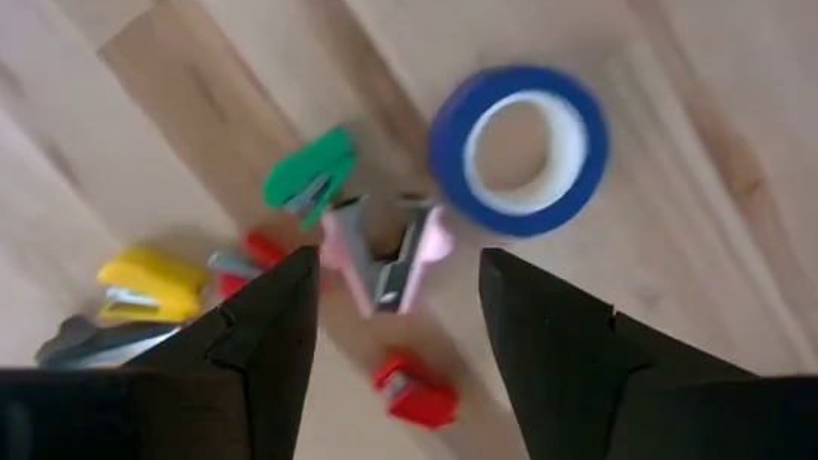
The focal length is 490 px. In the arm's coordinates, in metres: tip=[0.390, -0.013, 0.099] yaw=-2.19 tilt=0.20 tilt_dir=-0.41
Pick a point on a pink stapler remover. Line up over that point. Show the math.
Pink stapler remover: at (353, 258)
Where the gripper would land: (400, 205)
Gap right in the image ≈ -0.017 m
Gap up in the image ≈ -0.019 m
Image right, in the arm's axes = (cos(yaw), sin(yaw)) = (cos(-2.19), sin(-2.19)) = (-0.580, -0.814)
Image up, in the arm's axes = (-sin(yaw), cos(yaw)) = (0.814, -0.580)
Move = gap right × image right + gap up × image up = -0.017 × (-0.580, -0.814) + (-0.019) × (0.814, -0.580) = (-0.006, 0.025) m
New position = tip + move = (0.390, -0.013) + (-0.006, 0.025) = (0.384, 0.012) m
Distance to move = √((-0.006)² + 0.025²) = 0.026 m
Lined up to begin with (within 0.02 m)? 0.026 ≥ 0.02, so no
